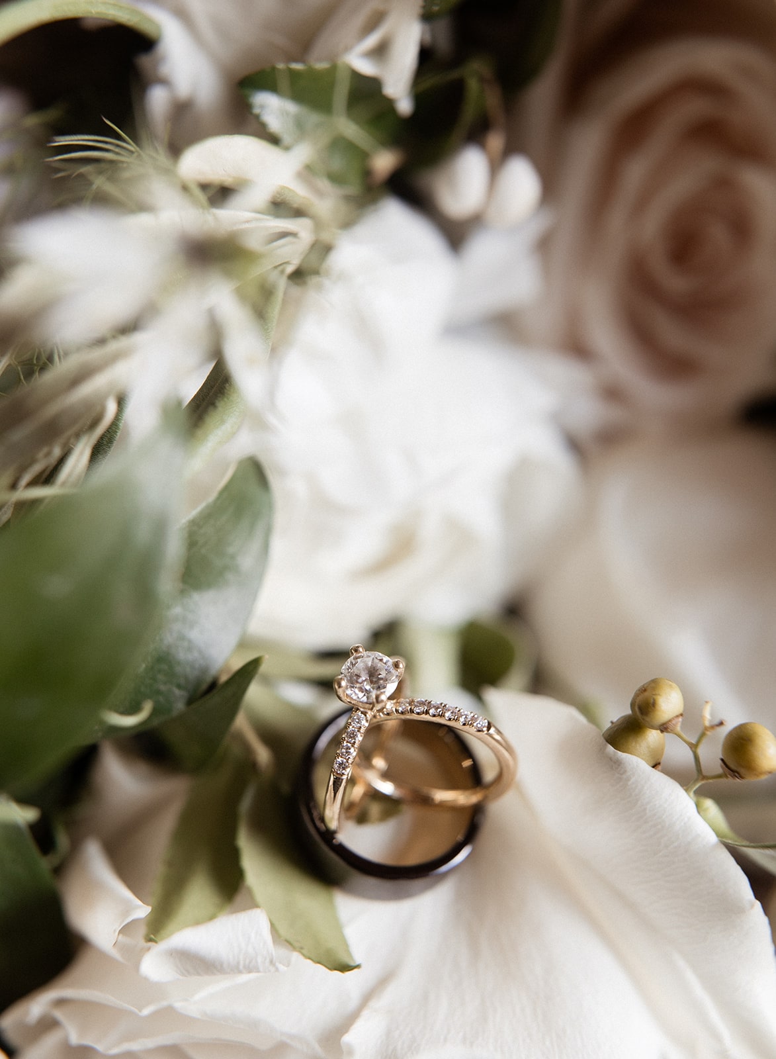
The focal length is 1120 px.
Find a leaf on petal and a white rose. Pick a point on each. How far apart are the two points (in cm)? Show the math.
Leaf on petal: at (201, 852), depth ≈ 13.1 cm
White rose: at (398, 448), depth ≈ 14.7 cm
Offset in the image plane ≈ 5.4 cm
Depth offset = 14.7 − 13.1 = 1.6 cm
Straight-line distance = √(offset in the image plane² + depth offset²) = √(5.4² + 1.6²) = 5.6 cm
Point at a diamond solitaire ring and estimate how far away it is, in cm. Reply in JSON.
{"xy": [382, 709], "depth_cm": 13.4}
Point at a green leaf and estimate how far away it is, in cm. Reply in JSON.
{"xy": [209, 596], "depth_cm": 12.2}
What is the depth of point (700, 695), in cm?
15.5
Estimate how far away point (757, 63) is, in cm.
15.3
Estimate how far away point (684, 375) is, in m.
0.185
